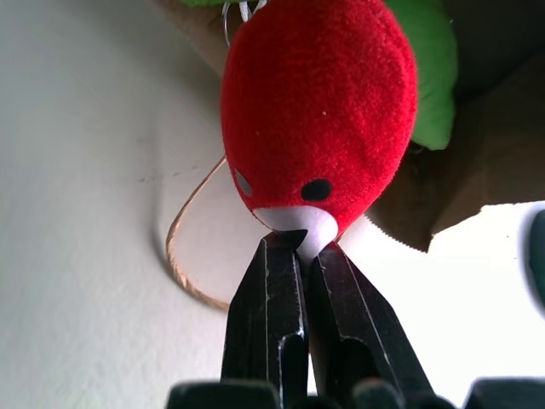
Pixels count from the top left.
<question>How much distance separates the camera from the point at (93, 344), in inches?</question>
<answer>approx. 5.3 inches</answer>
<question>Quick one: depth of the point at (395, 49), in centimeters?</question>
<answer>approx. 6.2 centimeters</answer>
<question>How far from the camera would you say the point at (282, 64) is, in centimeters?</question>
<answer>approx. 6.1 centimeters</answer>
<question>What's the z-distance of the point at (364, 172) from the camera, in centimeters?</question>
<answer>approx. 6.9 centimeters</answer>
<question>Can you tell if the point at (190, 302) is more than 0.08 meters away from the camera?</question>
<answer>yes</answer>
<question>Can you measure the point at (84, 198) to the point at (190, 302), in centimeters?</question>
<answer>approx. 6.6 centimeters</answer>
